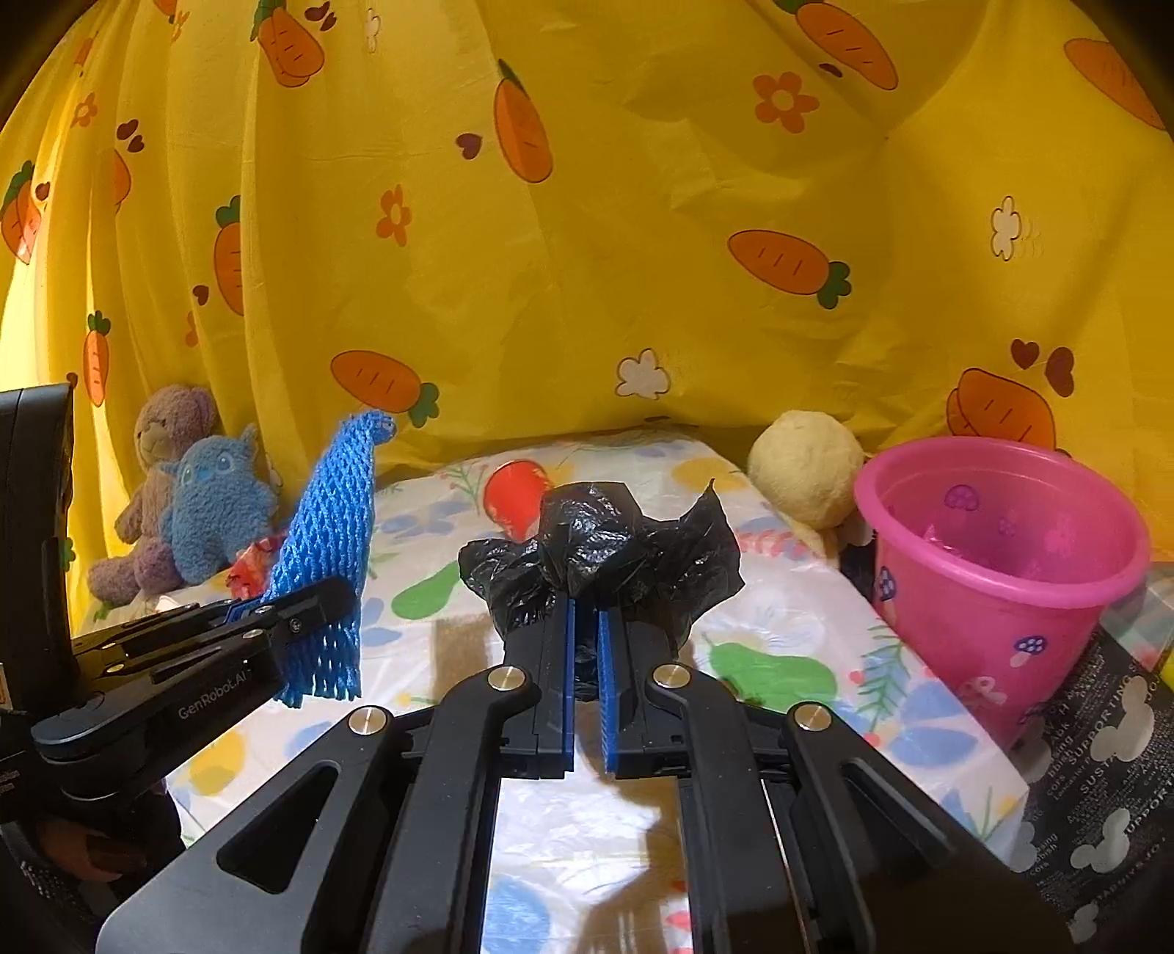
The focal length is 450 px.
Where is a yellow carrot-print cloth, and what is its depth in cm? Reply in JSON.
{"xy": [495, 223], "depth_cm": 41.2}
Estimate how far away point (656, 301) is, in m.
0.490
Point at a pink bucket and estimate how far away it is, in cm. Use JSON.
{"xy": [955, 594], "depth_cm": 17.1}
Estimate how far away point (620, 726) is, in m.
0.070
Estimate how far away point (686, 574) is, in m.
0.124
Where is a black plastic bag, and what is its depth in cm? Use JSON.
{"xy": [593, 548], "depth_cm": 11.2}
